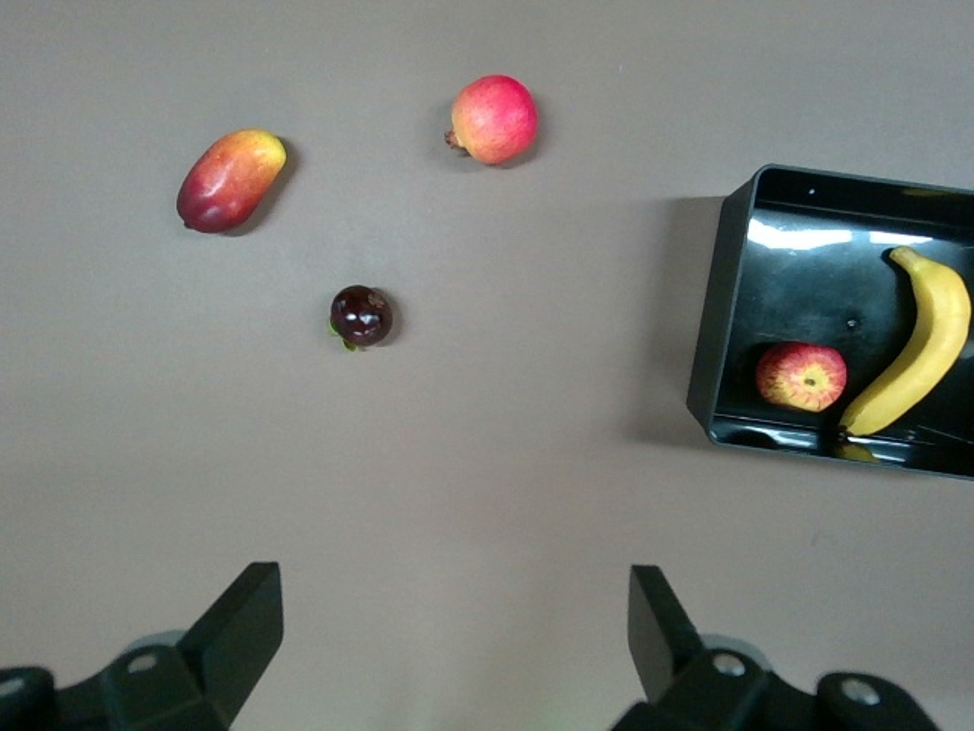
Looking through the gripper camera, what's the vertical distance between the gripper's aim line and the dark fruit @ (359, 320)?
3.0 in up.
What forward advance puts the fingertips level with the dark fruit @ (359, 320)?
16.2 in.
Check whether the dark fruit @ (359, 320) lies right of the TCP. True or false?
False.
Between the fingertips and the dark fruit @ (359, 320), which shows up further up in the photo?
The dark fruit @ (359, 320).
